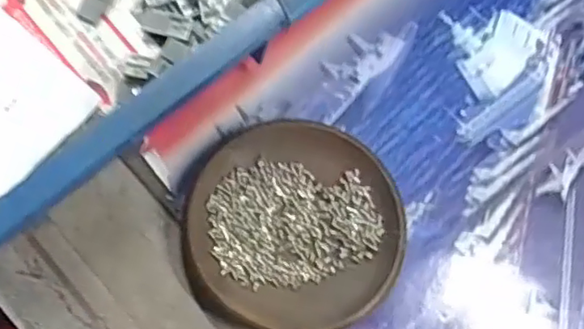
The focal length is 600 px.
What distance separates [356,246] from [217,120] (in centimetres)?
10.5

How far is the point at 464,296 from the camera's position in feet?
1.120

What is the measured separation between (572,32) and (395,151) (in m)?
0.130

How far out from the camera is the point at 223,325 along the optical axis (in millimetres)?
321

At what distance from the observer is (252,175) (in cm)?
33.1

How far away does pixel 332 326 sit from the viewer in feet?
1.017

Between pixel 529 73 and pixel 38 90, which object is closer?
pixel 38 90

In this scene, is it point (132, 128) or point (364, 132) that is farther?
point (364, 132)

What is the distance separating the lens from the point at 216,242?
12.51 inches

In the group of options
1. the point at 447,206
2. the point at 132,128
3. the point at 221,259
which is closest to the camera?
the point at 132,128

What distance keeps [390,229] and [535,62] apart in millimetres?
138

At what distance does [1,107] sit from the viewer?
0.321 metres

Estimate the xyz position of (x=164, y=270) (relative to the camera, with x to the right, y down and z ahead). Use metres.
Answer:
(-0.070, 0.058, 0.322)

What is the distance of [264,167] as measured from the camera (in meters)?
0.334

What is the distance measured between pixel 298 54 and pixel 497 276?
16.6 centimetres

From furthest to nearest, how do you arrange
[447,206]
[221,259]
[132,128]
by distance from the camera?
[447,206]
[221,259]
[132,128]

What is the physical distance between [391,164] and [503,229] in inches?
2.77

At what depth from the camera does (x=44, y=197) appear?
0.817 feet

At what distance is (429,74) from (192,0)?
5.67 inches

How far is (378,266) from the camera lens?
1.070ft

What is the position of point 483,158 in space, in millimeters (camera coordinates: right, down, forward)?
(106, -2, 364)

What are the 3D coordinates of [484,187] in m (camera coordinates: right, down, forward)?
(0.106, 0.014, 0.359)
